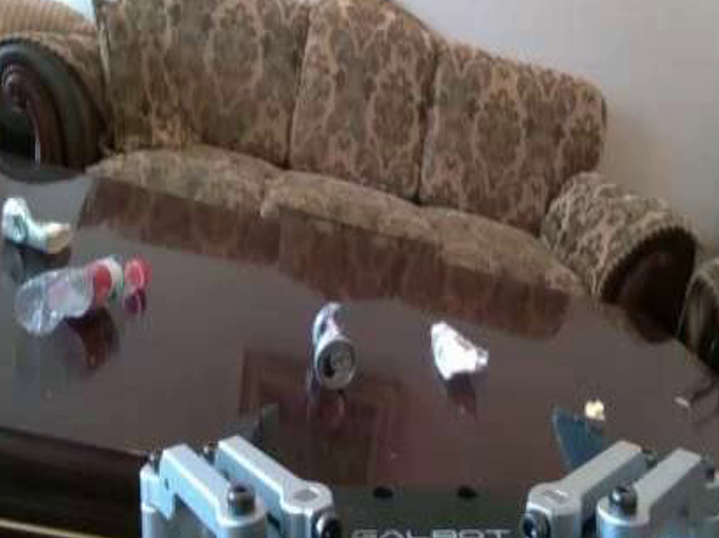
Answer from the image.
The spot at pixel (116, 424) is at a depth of 618 millimetres.
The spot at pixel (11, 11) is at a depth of 2076 millimetres.
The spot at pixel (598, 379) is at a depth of 1013 millimetres.
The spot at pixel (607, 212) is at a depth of 1941 millimetres.
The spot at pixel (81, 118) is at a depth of 1756 millimetres.
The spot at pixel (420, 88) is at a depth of 2325 millimetres.
